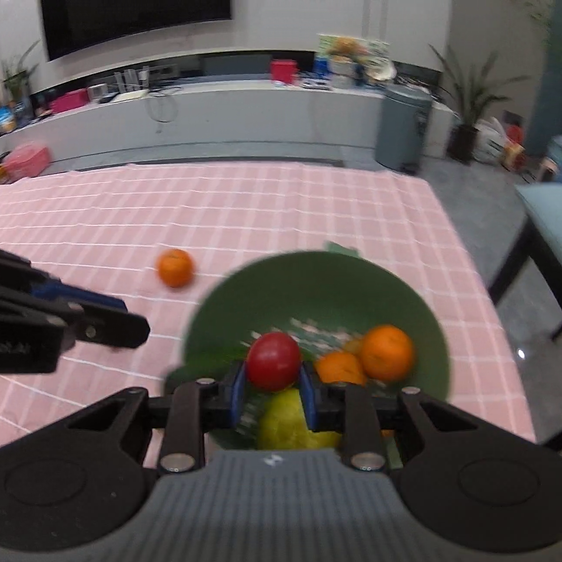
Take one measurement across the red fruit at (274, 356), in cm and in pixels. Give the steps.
Actual span ~ 2.8 cm
Opposite edges: (266, 390), (281, 332)
Span in pixels = sqrt((281 - 266)**2 + (390 - 332)**2) = 60 px
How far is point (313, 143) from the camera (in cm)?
162.5
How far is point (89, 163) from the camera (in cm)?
161.1
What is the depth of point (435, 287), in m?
0.369
